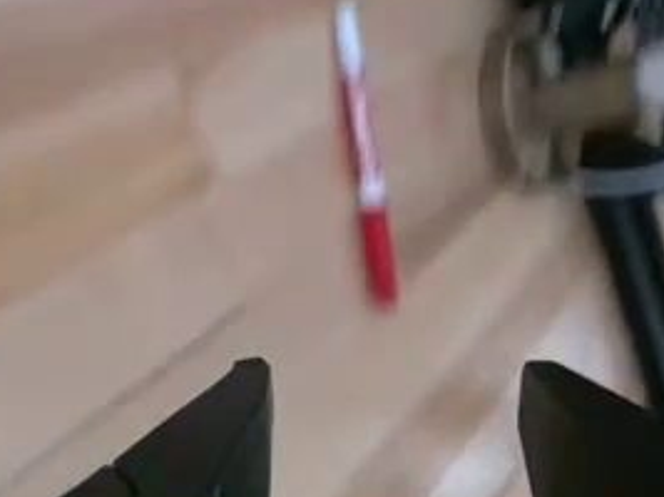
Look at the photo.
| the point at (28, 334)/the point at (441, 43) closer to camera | the point at (28, 334) |
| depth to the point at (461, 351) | 16 inches |
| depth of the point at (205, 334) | 11 inches |
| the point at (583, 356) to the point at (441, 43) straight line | 9 inches |
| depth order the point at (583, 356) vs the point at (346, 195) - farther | the point at (583, 356) |
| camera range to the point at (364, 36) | 15 inches |
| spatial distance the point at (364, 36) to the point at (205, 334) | 7 inches |
